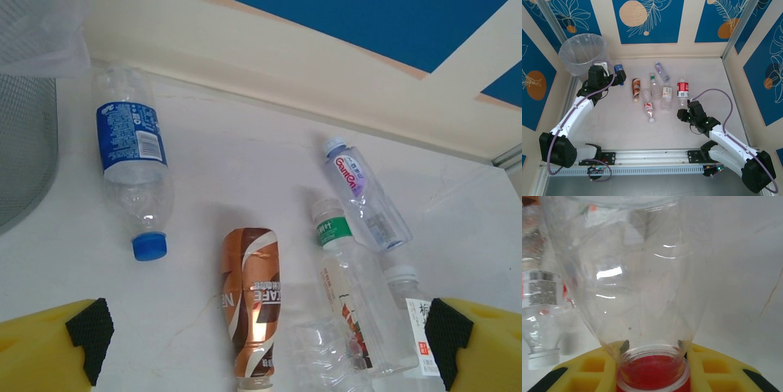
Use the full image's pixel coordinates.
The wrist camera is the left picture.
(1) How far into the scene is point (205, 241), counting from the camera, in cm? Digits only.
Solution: 36.2
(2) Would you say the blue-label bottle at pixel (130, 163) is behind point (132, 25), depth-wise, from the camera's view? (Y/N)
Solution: N.
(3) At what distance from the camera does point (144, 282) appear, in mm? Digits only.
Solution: 316
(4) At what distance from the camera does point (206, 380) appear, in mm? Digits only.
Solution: 296
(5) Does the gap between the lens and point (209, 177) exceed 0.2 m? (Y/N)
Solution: Y.
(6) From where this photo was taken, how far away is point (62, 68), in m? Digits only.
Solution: 0.199
